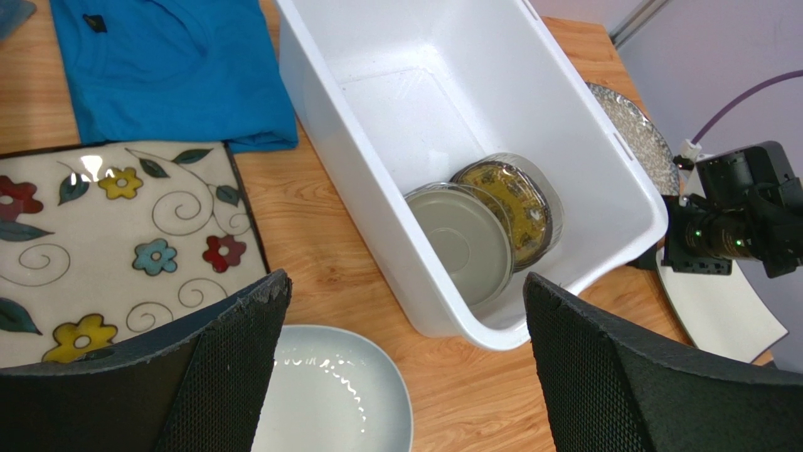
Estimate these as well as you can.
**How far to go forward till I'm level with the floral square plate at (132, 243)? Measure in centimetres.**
14.6 centimetres.

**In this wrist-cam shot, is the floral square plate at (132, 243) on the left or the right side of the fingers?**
Left.

